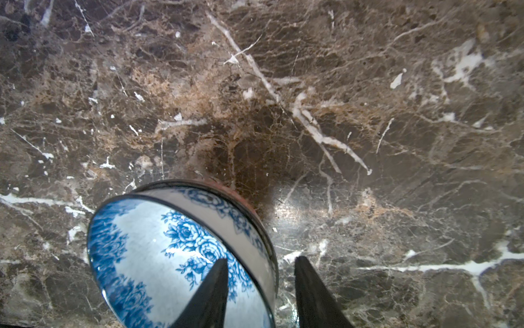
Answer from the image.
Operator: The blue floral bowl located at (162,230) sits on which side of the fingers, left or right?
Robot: left
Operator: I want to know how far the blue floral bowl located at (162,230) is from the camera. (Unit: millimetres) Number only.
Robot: 144
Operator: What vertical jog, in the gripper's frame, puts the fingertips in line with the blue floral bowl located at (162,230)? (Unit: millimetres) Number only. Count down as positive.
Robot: 22
